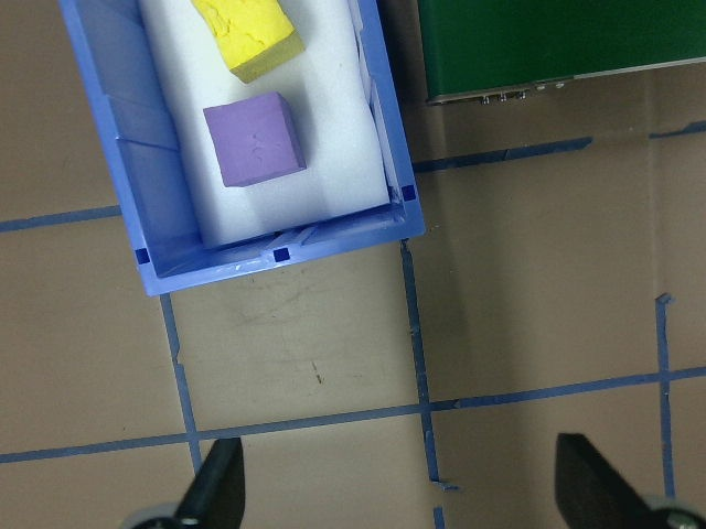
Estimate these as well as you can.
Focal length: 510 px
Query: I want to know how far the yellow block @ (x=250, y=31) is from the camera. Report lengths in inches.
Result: 14.7in
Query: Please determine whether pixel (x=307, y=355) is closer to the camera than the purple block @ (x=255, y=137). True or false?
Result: false
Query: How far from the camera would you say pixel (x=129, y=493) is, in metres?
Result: 0.541m
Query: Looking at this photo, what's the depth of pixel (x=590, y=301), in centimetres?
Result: 49.2cm
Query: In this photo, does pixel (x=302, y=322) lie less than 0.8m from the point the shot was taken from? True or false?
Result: true
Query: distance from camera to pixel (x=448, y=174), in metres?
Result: 0.475m
